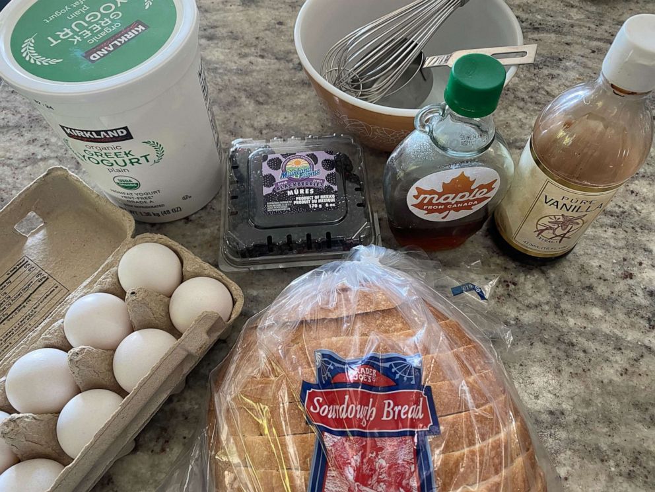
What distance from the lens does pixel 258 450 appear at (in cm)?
45

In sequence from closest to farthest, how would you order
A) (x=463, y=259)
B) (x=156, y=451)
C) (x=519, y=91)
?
(x=156, y=451) → (x=463, y=259) → (x=519, y=91)

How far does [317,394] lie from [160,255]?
0.77 ft

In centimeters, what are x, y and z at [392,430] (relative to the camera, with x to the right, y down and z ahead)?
(5, 15, 43)

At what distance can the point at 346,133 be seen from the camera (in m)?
0.73

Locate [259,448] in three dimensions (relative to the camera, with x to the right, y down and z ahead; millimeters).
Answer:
(-58, 173, 447)

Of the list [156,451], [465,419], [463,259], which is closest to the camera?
[465,419]

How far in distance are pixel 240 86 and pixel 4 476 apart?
0.59m

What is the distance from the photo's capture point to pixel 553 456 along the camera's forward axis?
55cm

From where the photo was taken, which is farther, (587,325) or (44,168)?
(44,168)

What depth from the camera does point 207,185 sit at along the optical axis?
0.68 m

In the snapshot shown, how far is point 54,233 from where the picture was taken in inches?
26.2

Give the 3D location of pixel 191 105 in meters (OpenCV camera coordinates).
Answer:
(-0.14, -0.15, 0.55)

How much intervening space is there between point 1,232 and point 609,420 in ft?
2.41

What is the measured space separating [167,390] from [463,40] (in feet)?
2.02

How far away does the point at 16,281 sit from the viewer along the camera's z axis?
0.64m

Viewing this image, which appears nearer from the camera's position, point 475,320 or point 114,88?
point 114,88

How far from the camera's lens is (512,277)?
0.65 meters

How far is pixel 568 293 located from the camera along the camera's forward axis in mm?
641

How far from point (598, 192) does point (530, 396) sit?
233 mm

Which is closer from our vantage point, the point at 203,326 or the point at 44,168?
the point at 203,326

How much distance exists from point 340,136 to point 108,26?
310mm

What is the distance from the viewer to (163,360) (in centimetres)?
47
